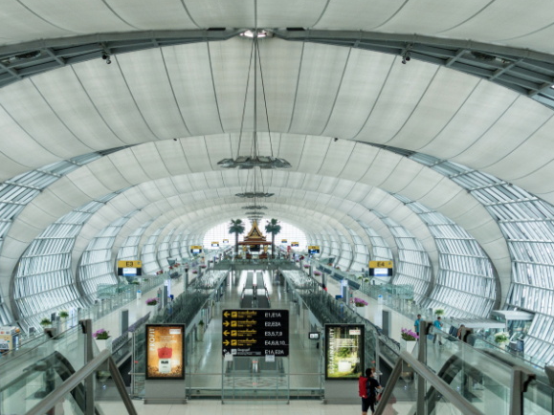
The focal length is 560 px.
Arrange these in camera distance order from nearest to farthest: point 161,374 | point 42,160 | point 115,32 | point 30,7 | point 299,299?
point 30,7, point 161,374, point 115,32, point 42,160, point 299,299

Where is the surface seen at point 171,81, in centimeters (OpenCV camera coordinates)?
(-457, -544, 2450)

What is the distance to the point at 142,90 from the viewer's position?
24.7 metres

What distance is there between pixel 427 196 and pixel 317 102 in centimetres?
1850

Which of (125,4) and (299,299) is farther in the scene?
(299,299)

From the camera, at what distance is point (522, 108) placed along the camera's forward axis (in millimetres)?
24993

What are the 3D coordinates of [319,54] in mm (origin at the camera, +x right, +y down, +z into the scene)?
(1715, -6264, 23609)

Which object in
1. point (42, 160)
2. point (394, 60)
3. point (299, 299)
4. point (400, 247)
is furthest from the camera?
point (400, 247)

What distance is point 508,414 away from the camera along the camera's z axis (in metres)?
2.66

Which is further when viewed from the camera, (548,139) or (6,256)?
(6,256)

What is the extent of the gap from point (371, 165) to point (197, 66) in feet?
63.1

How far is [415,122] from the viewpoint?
89.0 ft

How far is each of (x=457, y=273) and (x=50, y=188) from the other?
129 feet

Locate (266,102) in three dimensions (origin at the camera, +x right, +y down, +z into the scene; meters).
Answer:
(-0.51, -4.92, 26.80)

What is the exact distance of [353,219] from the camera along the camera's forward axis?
77.6m

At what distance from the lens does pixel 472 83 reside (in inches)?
967

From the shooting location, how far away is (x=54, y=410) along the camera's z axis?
313cm

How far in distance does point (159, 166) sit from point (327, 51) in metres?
20.5

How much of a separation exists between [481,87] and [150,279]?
34254mm

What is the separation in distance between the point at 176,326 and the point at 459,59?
586 inches

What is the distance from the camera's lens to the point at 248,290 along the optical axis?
47.3 m

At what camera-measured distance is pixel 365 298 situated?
41.4 metres

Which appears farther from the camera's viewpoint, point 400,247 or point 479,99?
point 400,247
